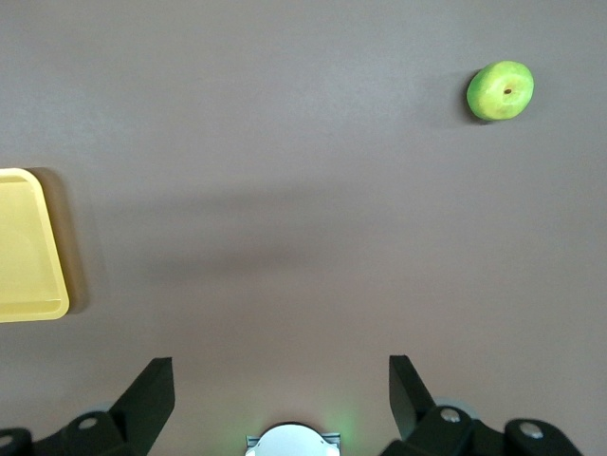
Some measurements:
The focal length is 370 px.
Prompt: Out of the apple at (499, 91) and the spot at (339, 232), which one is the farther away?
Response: spot at (339, 232)

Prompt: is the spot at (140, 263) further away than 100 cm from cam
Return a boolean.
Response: false

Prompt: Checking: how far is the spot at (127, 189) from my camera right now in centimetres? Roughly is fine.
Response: 61

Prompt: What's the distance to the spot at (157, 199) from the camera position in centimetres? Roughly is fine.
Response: 61

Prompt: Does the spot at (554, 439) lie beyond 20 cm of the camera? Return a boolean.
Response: false

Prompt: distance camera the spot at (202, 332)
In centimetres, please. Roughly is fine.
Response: 67

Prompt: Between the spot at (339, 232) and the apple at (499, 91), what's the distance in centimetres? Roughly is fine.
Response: 31

